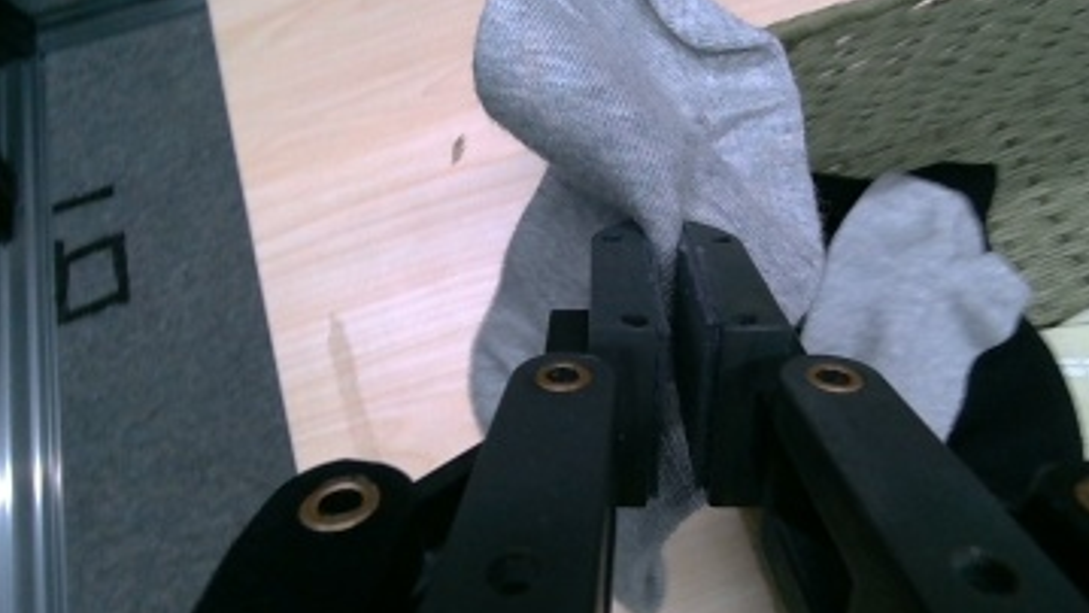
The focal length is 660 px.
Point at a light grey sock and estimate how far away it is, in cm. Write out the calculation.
Location: (920, 298)
Endpoints: (831, 240), (995, 344)
Span in the image = √((995 − 831)² + (344 − 240)²) = 194 px
Real span ≈ 7.4 cm
Distance = focal length × real span ÷ span in the image = 660 × 7.4 ÷ 194 = 25.2 cm
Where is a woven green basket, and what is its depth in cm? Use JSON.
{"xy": [1057, 62], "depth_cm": 29.6}
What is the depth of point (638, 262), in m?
0.103
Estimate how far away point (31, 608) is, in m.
0.849
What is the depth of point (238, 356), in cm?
96.3
